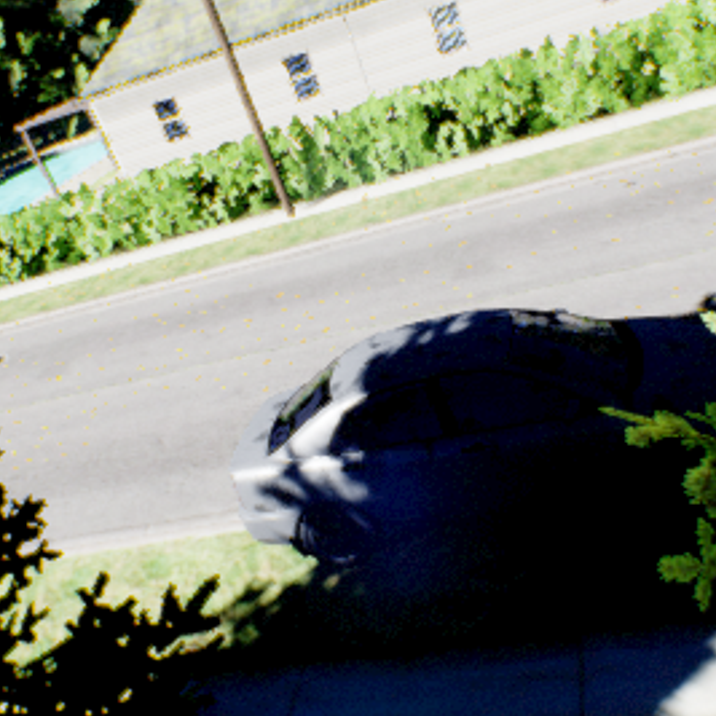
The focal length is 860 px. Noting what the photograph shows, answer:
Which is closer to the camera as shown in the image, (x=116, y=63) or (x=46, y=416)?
(x=46, y=416)

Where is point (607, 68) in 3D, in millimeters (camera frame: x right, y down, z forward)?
(5152, -5986, 17497)

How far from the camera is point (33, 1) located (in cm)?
5254

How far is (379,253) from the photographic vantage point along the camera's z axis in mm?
15673

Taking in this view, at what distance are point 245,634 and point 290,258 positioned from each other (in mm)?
10568

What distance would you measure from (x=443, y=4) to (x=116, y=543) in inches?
851

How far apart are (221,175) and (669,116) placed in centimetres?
1007

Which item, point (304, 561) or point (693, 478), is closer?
point (693, 478)

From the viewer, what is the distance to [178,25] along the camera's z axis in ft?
95.3

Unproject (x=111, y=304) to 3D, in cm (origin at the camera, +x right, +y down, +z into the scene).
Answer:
(-534, -117, 1868)

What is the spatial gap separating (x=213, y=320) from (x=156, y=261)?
17.5ft

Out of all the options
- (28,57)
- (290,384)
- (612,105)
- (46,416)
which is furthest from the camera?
(28,57)

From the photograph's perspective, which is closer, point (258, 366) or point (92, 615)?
point (92, 615)

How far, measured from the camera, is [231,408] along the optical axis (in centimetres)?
1199

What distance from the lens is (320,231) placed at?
699 inches

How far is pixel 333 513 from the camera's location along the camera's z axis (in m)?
7.69

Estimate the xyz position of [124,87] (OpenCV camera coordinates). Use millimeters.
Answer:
(-7884, -9158, 28958)

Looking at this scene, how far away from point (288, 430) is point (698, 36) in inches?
534

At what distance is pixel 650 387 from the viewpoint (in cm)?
693

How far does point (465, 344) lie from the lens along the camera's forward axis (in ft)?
24.7

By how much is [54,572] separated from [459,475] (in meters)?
5.01

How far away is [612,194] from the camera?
46.9 ft

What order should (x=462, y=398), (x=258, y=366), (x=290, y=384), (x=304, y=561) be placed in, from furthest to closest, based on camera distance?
(x=258, y=366), (x=290, y=384), (x=304, y=561), (x=462, y=398)
